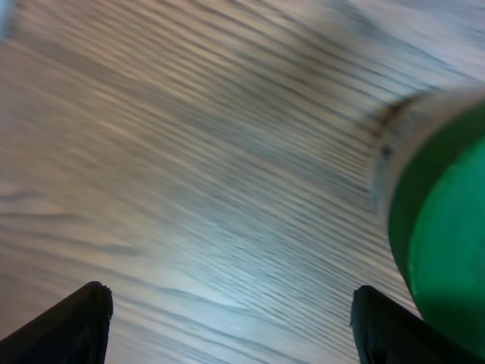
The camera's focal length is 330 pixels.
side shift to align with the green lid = 45 millimeters to the right.
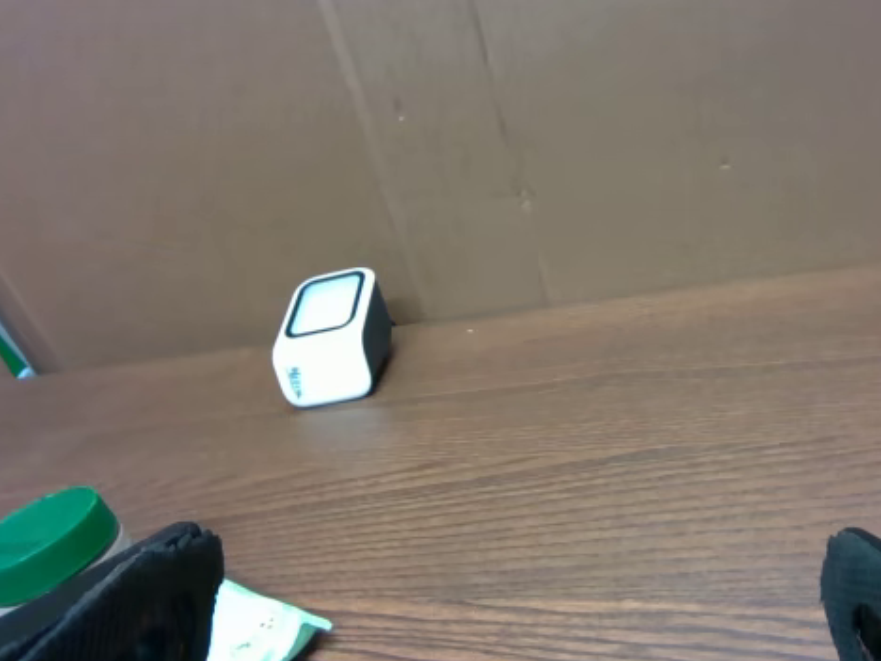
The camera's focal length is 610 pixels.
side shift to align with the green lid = 255 millimeters to the left.
